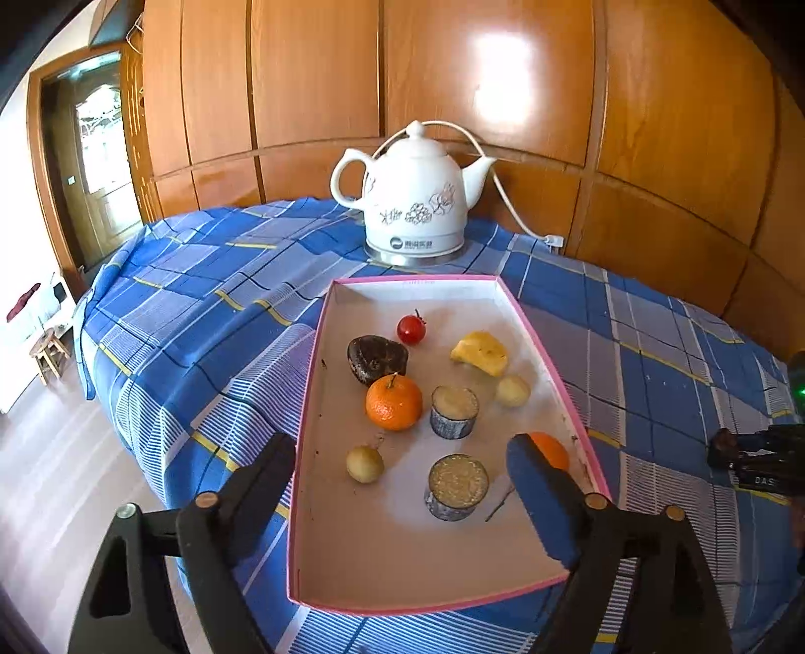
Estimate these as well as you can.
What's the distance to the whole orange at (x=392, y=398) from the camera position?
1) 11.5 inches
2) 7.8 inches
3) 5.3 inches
2)
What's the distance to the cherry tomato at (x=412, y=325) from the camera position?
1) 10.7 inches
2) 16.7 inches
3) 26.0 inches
1)
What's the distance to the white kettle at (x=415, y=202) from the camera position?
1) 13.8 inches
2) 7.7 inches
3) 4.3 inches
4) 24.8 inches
1)
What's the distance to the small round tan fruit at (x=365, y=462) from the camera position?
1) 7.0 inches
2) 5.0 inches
1)
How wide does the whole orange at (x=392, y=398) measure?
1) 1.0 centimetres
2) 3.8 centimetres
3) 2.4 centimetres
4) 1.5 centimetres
2)
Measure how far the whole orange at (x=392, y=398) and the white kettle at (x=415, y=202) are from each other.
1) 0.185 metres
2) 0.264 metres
2)
